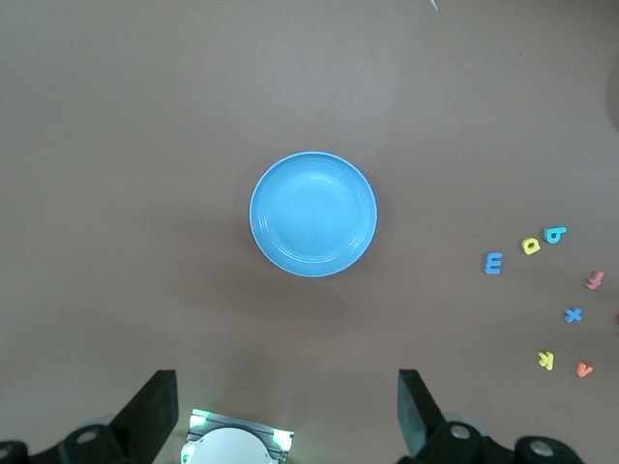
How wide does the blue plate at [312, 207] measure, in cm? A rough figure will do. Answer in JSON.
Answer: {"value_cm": 20}
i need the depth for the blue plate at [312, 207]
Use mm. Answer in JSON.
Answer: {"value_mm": 595}
